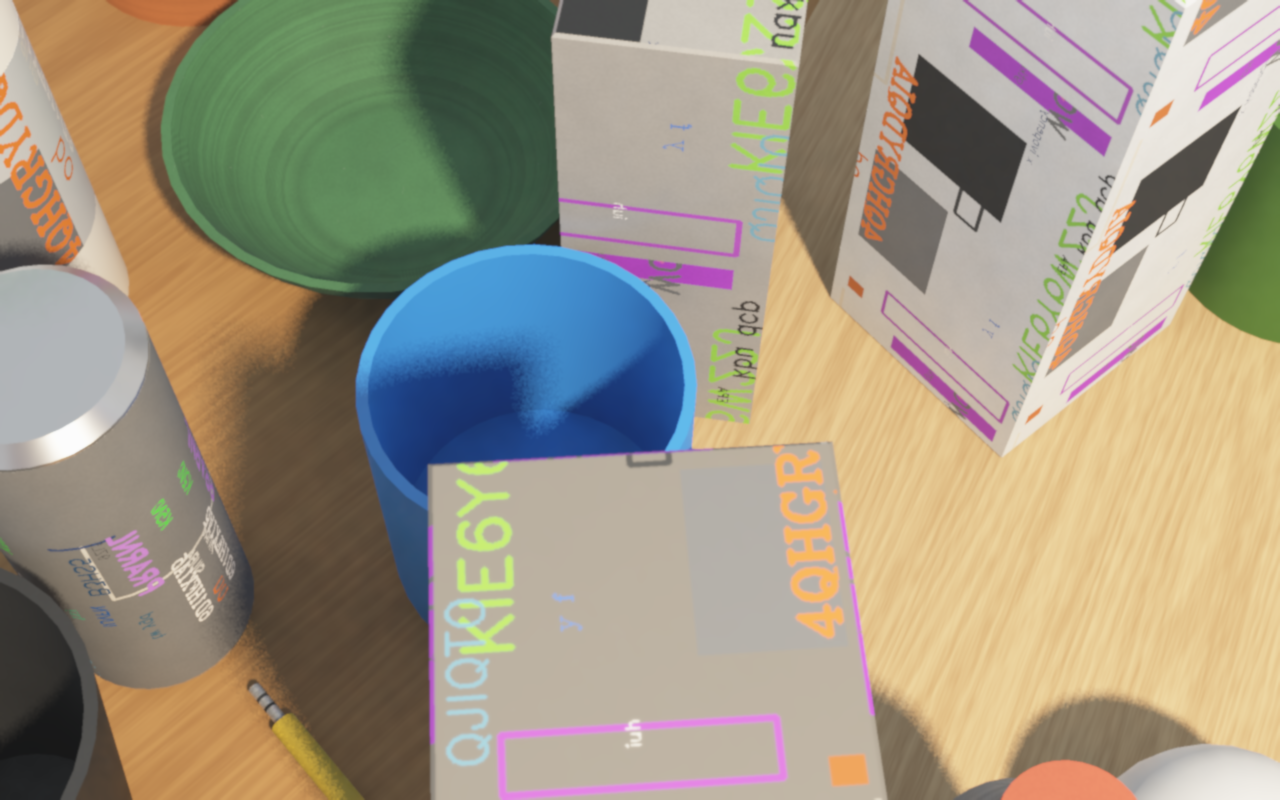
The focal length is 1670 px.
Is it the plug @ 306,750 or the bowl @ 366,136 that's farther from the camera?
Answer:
bowl
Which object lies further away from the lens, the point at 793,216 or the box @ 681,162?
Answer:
point at 793,216
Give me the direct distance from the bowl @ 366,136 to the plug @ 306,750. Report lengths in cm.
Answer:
21.5
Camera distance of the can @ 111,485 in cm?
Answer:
36.9
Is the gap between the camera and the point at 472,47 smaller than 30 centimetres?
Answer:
no
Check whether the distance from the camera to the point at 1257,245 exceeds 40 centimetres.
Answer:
yes
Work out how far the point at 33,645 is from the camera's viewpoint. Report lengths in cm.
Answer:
39.7
